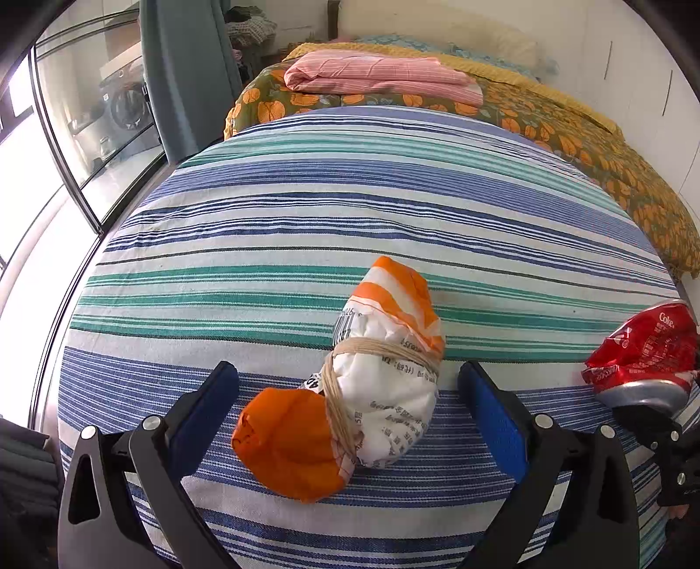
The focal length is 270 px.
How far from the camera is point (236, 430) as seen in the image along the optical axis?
0.229 feet

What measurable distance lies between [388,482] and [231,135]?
48.7cm

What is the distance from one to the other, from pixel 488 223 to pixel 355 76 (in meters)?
0.362

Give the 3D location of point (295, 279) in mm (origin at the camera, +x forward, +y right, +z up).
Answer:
(144, -29, 7)

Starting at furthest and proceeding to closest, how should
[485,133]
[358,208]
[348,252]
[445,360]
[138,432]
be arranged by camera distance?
[485,133]
[358,208]
[348,252]
[445,360]
[138,432]

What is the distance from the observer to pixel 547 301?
0.446 ft

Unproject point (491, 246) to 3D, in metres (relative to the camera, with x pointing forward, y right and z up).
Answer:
(0.162, 0.097, 0.032)

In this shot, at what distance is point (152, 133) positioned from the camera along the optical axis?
1123 millimetres

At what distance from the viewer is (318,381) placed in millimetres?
87

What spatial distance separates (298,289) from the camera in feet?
0.460

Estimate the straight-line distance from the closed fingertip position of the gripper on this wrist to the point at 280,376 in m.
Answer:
0.035

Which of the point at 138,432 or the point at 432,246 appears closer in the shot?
the point at 138,432

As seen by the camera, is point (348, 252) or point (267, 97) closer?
point (348, 252)

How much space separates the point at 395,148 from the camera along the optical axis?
24.2 centimetres

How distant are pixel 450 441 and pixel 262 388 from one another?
8.5cm

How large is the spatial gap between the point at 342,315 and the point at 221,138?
178.4 cm

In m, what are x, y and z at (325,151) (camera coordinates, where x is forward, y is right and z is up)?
(0.235, -0.023, 0.138)

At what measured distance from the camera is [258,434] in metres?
0.068

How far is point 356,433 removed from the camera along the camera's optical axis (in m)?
0.076

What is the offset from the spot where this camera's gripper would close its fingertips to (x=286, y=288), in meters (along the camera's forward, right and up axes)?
(0.010, -0.033, 0.037)

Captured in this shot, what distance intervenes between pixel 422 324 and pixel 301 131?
27.2 cm

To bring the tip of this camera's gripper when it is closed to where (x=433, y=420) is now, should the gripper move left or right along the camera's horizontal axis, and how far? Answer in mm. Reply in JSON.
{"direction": "right", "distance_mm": 36}

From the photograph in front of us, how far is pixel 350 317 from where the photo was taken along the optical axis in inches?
3.74

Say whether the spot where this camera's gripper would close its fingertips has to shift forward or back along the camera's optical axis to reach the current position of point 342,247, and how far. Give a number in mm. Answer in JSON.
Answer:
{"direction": "forward", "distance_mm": 27}

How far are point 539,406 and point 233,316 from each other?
0.163 m

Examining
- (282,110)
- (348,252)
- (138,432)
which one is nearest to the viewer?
(138,432)

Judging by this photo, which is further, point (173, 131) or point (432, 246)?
point (173, 131)
